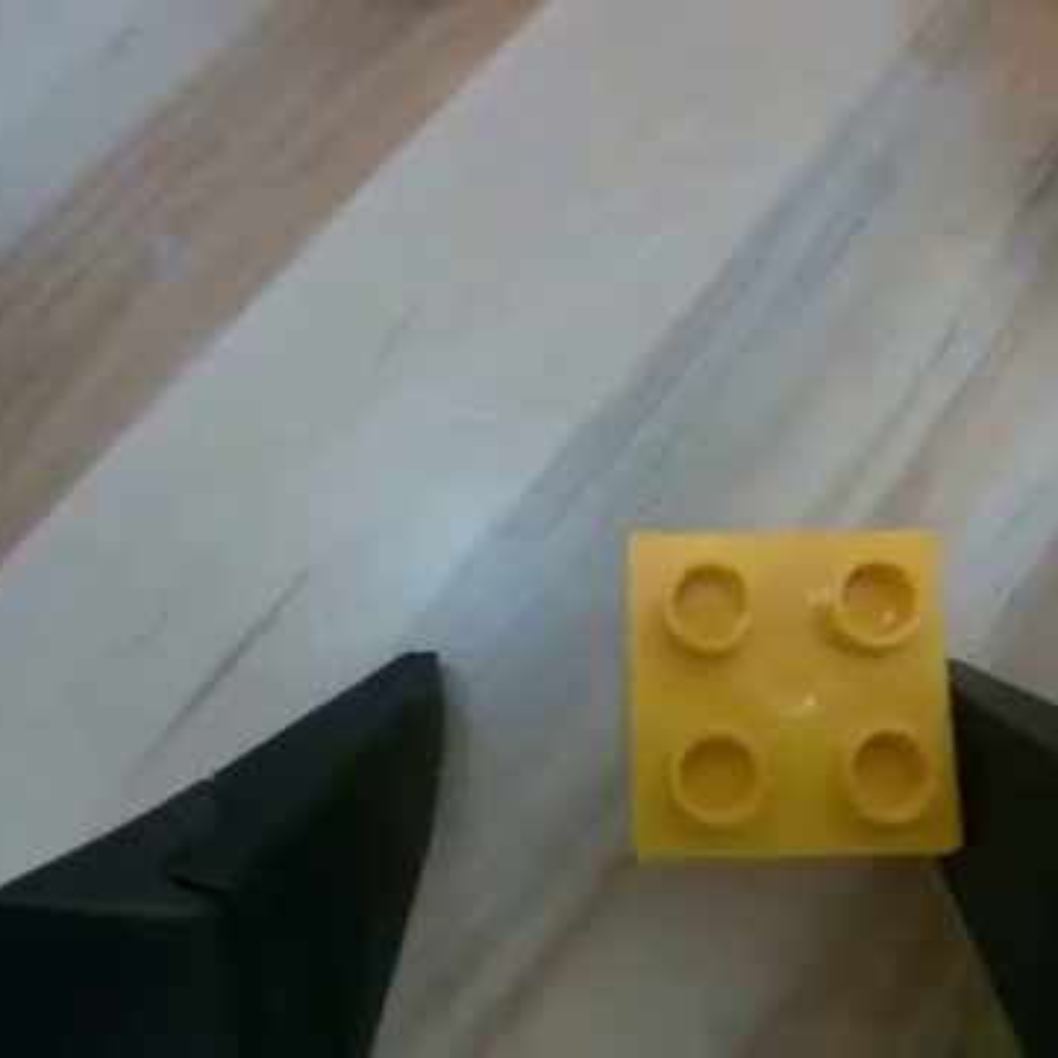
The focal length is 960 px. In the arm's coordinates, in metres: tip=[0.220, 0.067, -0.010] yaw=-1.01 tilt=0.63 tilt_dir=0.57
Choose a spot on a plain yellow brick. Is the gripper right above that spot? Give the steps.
Plain yellow brick: at (794, 697)
Spot straight below the gripper: (684, 704)
Gap right in the picture ≈ 0.010 m
Gap up in the picture ≈ -0.001 m
Picture right, in the arm's axes = (cos(yaw), sin(yaw)) = (cos(-1.01), sin(-1.01)) = (0.532, -0.847)
Picture up, in the arm's axes = (-sin(yaw), cos(yaw)) = (0.847, 0.532)
Move = gap right * picture right + gap up * picture up = 0.010 * (0.532, -0.847) + (-0.001) * (0.847, 0.532) = (0.004, -0.009) m
New position = tip + move = (0.220, 0.067) + (0.004, -0.009) = (0.224, 0.058) m
Distance to move = sqrt(0.004^2 + (-0.009)^2) = 0.010 m
Lined up (within 0.02 m)? 0.010 < 0.02, so yes
